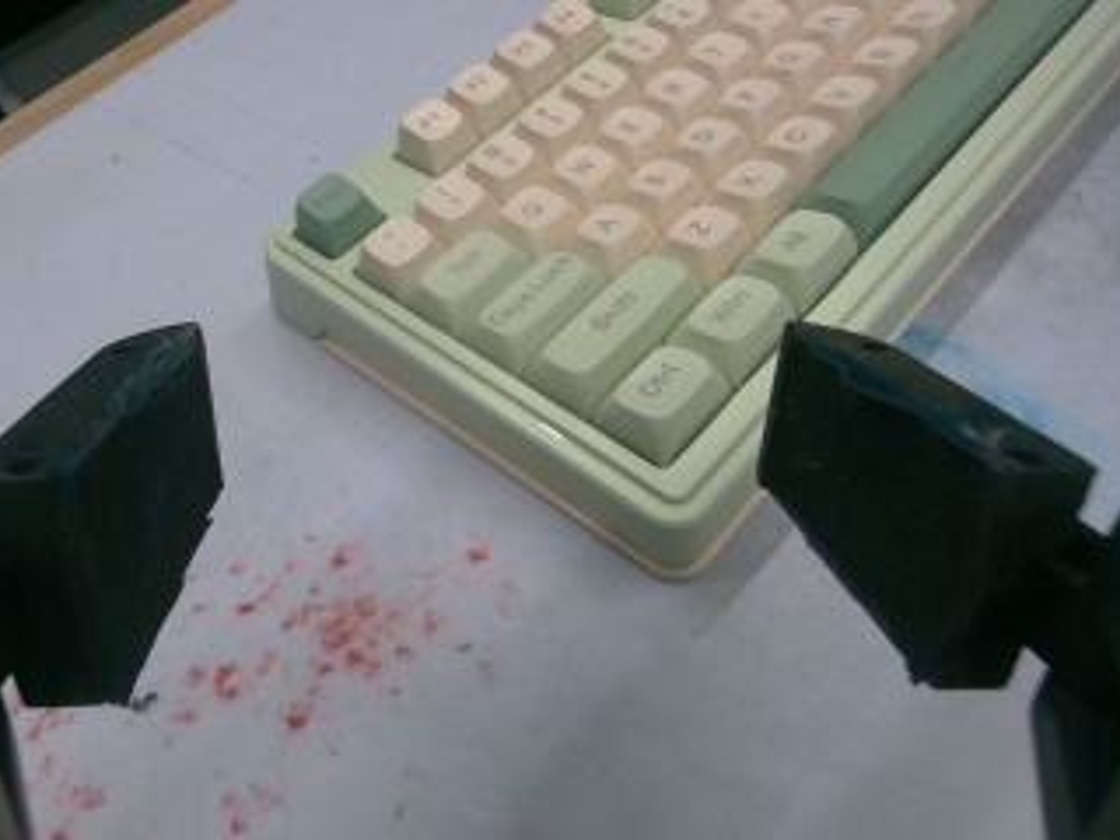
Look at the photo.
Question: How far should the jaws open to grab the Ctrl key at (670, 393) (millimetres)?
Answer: 22 millimeters

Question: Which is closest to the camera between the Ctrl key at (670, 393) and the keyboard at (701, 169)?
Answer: the Ctrl key

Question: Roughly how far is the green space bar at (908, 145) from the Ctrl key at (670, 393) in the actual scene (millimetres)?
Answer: 87 millimeters

